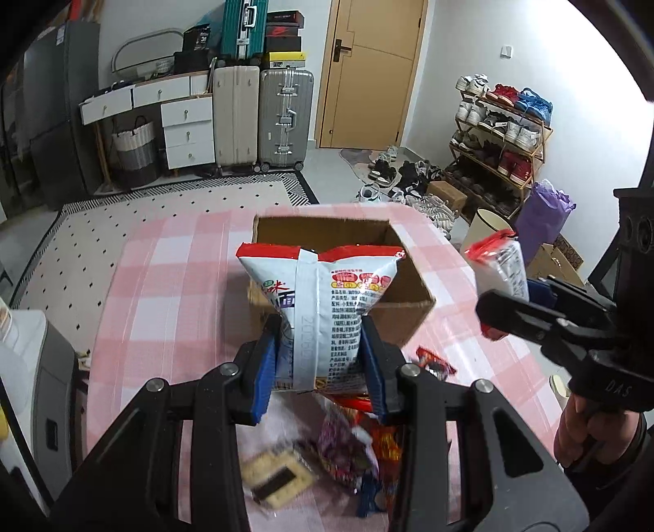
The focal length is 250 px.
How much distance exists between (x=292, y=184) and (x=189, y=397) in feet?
5.417

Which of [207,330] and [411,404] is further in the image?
[207,330]

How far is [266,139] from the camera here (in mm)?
1581

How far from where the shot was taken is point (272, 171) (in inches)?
68.51

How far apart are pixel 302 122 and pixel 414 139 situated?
142.4cm

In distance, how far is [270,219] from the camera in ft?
1.180

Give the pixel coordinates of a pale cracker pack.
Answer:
(274,477)

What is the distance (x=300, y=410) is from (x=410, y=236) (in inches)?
16.61

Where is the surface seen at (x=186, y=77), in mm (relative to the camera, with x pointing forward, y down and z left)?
(1108, -1127, 830)

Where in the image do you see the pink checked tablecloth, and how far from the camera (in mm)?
(172, 295), 347 mm

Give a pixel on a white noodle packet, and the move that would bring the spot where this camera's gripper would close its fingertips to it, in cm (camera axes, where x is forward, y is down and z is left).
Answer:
(323, 311), offset (-2.9, -1.3, -0.2)

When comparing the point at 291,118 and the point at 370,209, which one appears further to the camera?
the point at 291,118

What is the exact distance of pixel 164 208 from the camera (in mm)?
1286

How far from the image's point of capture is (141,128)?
3.953 feet

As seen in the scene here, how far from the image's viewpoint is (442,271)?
0.458 m

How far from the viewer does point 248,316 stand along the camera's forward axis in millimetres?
342

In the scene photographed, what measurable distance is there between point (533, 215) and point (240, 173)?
193.8 centimetres

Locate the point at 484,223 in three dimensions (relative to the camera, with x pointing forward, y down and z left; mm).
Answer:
(1004, -166, -785)

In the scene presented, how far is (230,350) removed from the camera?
298mm

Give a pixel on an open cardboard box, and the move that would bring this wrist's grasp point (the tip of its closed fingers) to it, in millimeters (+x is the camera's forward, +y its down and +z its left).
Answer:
(409,315), offset (127, 28, -99)

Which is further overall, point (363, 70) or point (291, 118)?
point (363, 70)
